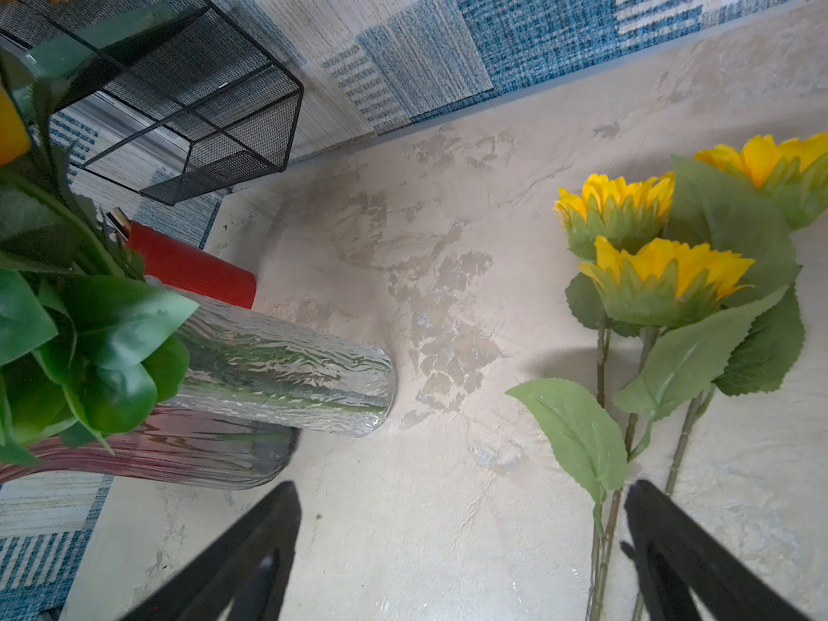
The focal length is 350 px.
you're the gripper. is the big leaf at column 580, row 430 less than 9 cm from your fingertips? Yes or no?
No

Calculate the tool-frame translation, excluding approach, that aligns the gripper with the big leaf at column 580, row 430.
7.4 cm right / 7.8 cm down

